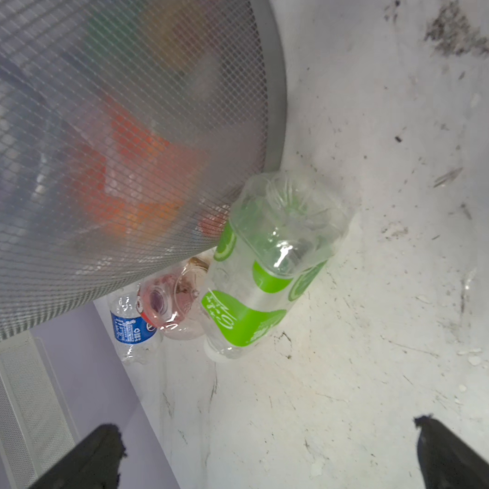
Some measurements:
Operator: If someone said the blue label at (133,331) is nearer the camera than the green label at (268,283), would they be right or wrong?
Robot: wrong
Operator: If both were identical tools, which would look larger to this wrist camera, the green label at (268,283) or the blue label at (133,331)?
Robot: the green label
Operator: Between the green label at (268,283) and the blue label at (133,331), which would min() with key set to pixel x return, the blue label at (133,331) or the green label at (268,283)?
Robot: the blue label
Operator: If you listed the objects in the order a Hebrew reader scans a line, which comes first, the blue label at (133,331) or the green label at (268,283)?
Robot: the green label
